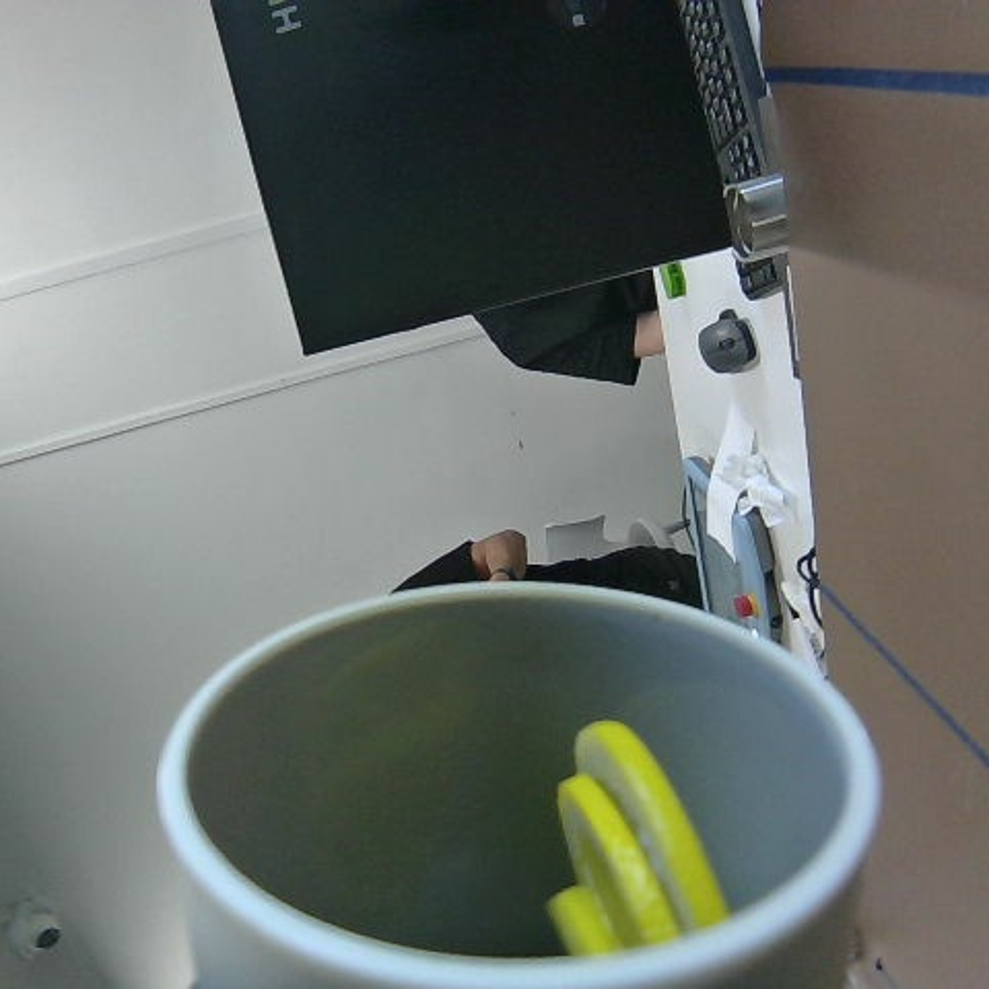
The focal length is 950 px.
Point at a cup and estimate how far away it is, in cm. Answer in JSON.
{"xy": [359, 777], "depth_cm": 14.6}
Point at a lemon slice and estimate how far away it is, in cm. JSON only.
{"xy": [612, 753], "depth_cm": 10.9}
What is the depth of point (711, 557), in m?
1.343
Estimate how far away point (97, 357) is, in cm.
264.2
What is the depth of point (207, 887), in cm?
9.0
